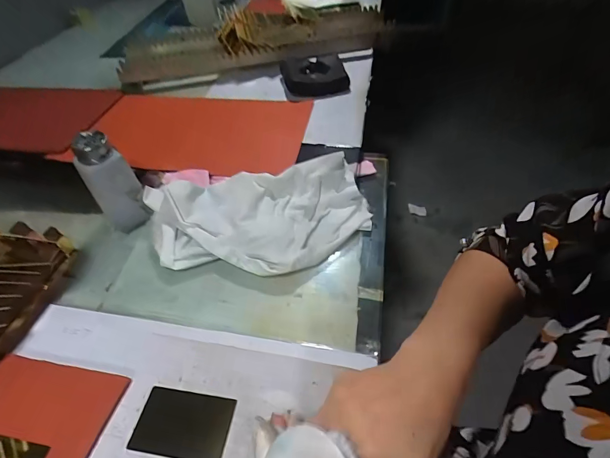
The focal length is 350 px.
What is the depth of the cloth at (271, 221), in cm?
45.6
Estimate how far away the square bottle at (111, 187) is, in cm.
45.0
